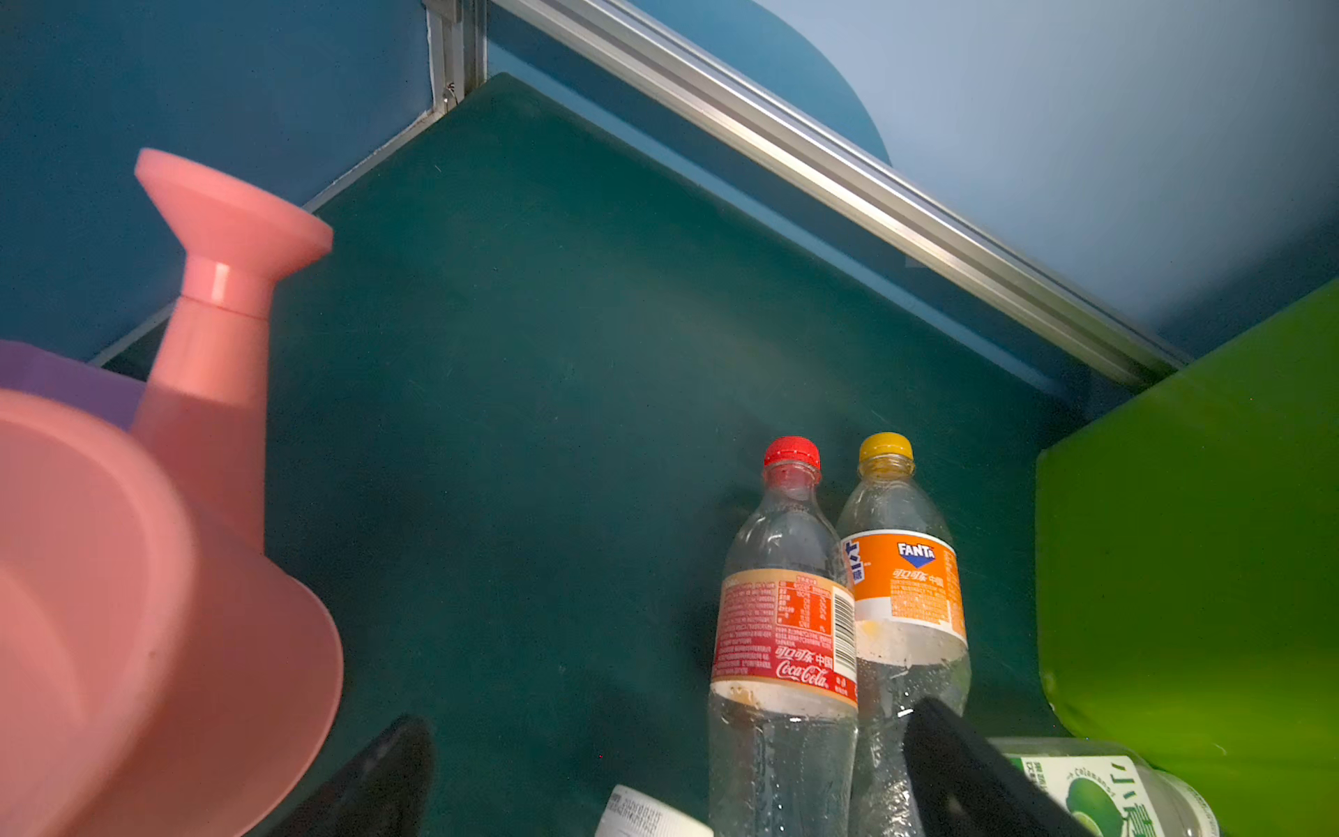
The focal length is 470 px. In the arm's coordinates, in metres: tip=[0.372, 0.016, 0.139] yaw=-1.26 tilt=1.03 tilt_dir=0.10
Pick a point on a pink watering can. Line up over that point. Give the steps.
Pink watering can: pixel (145, 579)
Going straight down, the gripper lands at: (558, 740)
Gap right in the picture ≈ -0.096 m
Gap up in the picture ≈ 0.022 m
Picture right, in the arm's axes = (cos(yaw), sin(yaw)) = (cos(-1.26), sin(-1.26)) = (0.306, -0.952)
Picture up, in the arm's axes = (-sin(yaw), cos(yaw)) = (0.952, 0.306)
Move = gap right × picture right + gap up × picture up = -0.096 × (0.306, -0.952) + 0.022 × (0.952, 0.306) = (-0.008, 0.098) m
Goal = tip + move = (0.372, 0.016) + (-0.008, 0.098) = (0.364, 0.114) m
Distance to move = √((-0.008)² + 0.098²) = 0.098 m
Already lined up (within 0.02 m)? 0.098 ≥ 0.02, so no
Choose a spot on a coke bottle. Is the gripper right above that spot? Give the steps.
Coke bottle: pixel (787, 637)
Going straight down, the gripper lands at: (558, 740)
Gap right in the picture ≈ 0.079 m
Gap up in the picture ≈ 0.032 m
Picture right, in the arm's axes = (cos(yaw), sin(yaw)) = (cos(-1.26), sin(-1.26)) = (0.306, -0.952)
Picture up, in the arm's axes = (-sin(yaw), cos(yaw)) = (0.952, 0.306)
Move = gap right × picture right + gap up × picture up = 0.079 × (0.306, -0.952) + 0.032 × (0.952, 0.306) = (0.055, -0.065) m
Goal = tip + move = (0.372, 0.016) + (0.055, -0.065) = (0.427, -0.049) m
Distance to move = √(0.055² + (-0.065)²) = 0.085 m
Lined up (within 0.02 m)? 0.085 ≥ 0.02, so no
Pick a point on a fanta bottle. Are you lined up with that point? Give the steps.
Fanta bottle: pixel (905, 586)
Going straight down, the gripper lands at: (558, 740)
Gap right in the picture ≈ 0.149 m
Gap up in the picture ≈ 0.057 m
Picture right, in the arm's axes = (cos(yaw), sin(yaw)) = (cos(-1.26), sin(-1.26)) = (0.306, -0.952)
Picture up, in the arm's axes = (-sin(yaw), cos(yaw)) = (0.952, 0.306)
Move = gap right × picture right + gap up × picture up = 0.149 × (0.306, -0.952) + 0.057 × (0.952, 0.306) = (0.100, -0.124) m
Goal = tip + move = (0.372, 0.016) + (0.100, -0.124) = (0.472, -0.108) m
Distance to move = √(0.100² + (-0.124)²) = 0.159 m
Lined up (within 0.02 m)? 0.159 ≥ 0.02, so no
